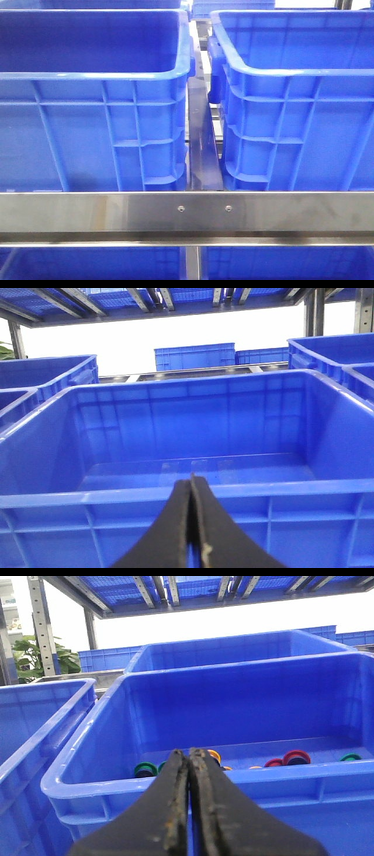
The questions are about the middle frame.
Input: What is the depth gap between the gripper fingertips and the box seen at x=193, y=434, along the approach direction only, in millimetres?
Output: Something like 396 mm.
